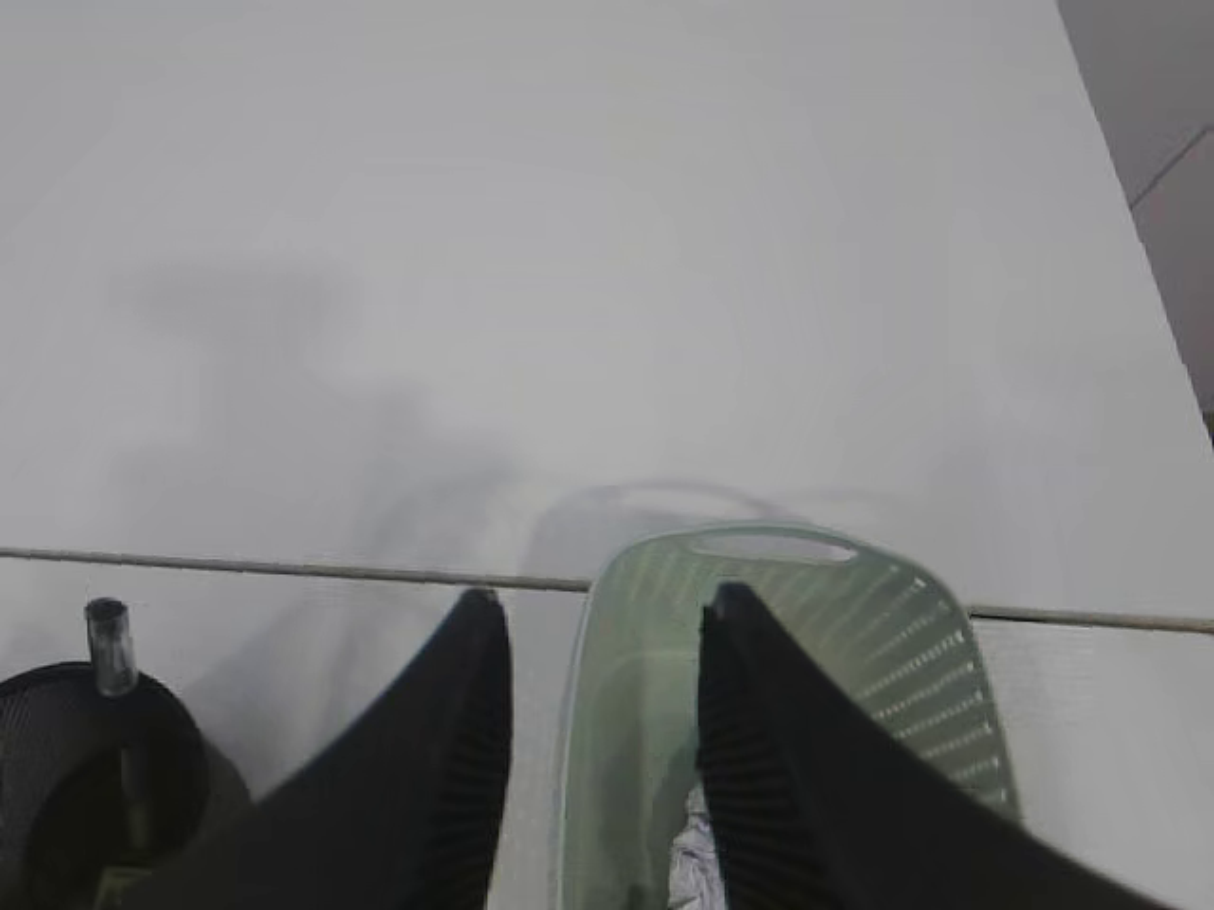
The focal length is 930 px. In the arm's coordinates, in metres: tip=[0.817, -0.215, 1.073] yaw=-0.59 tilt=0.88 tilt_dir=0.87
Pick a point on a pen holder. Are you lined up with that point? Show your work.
Pen holder: at (86, 761)
Spot straight below the gripper: (496, 787)
Error right in the image ~ -0.153 m
Error up in the image ~ 0.009 m
Image right, in the arm's axes = (cos(yaw), sin(yaw)) = (cos(-0.59), sin(-0.59)) = (0.831, -0.556)
Image up, in the arm's axes = (-sin(yaw), cos(yaw)) = (0.556, 0.831)
Move = error right * image right + error up * image up = -0.153 * (0.831, -0.556) + 0.009 * (0.556, 0.831) = (-0.122, 0.093) m
New position = tip + move = (0.817, -0.215) + (-0.122, 0.093) = (0.695, -0.122) m
Length of the move = sqrt((-0.122)**2 + 0.093**2) = 0.153 m
Lined up (within 0.02 m)? 0.153 >= 0.02, so no
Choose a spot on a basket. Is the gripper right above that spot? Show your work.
Basket: at (877, 641)
Spot straight below the gripper: (496, 787)
Error right in the image ~ 0.149 m
Error up in the image ~ 0.051 m
Image right, in the arm's axes = (cos(yaw), sin(yaw)) = (cos(-0.59), sin(-0.59)) = (0.831, -0.556)
Image up, in the arm's axes = (-sin(yaw), cos(yaw)) = (0.556, 0.831)
Move = error right * image right + error up * image up = 0.149 * (0.831, -0.556) + 0.051 * (0.556, 0.831) = (0.152, -0.040) m
New position = tip + move = (0.817, -0.215) + (0.152, -0.040) = (0.969, -0.255) m
Length of the move = sqrt(0.152**2 + (-0.040)**2) = 0.157 m
Lined up (within 0.02 m)? 0.157 >= 0.02, so no
